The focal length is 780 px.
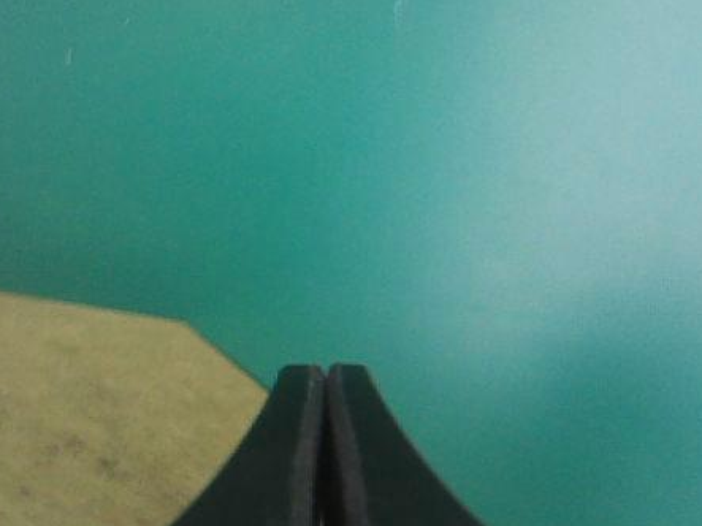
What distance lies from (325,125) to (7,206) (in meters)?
0.149

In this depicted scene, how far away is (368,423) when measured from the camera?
0.326 ft

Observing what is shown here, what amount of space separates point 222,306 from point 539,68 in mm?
137

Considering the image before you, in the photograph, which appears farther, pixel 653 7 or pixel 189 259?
pixel 189 259

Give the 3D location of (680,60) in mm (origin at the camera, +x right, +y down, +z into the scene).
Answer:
(97, -60, 235)

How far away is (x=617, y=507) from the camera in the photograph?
0.768 ft

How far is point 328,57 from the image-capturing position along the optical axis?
277mm

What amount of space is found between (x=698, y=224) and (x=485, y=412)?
84 millimetres

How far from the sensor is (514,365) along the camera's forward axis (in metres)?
0.247

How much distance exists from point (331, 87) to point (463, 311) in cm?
9.2

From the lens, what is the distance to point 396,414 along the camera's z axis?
0.260 m

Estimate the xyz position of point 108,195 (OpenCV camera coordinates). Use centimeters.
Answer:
(-9.7, -2.7, 30.9)

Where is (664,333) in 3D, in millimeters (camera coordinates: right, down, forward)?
(90, 20, 232)

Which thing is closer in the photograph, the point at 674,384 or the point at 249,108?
the point at 674,384

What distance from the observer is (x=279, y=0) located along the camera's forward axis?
286mm

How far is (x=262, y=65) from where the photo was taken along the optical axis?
28.7cm

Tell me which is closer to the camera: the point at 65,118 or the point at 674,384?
the point at 674,384

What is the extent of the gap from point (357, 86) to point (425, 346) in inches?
3.66

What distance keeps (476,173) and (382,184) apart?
1.26 inches

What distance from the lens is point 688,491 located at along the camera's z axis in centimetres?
22.8

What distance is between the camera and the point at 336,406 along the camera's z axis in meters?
0.104
